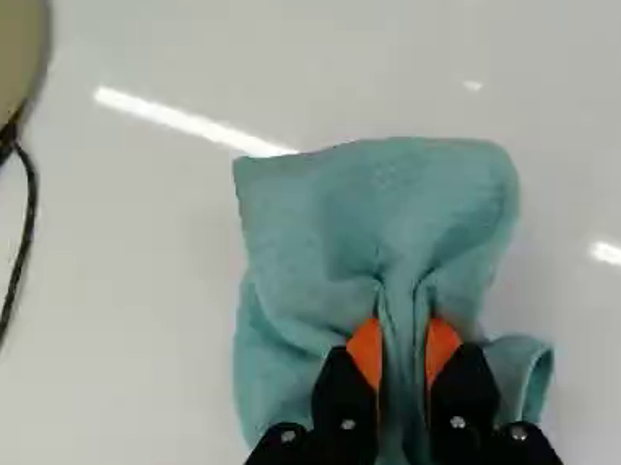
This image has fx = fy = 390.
point-to-point distance the green towel at (369, 205)–the point at (599, 449) = 169 millimeters
viewer distance to the green towel at (369, 205) = 159 millimeters
depth of the point at (210, 392) = 216 millimeters
depth of the point at (599, 449) = 159 millimeters
camera proximity the point at (407, 273) vs the point at (64, 5) = the point at (407, 273)
depth of the point at (221, 293) = 232 millimeters
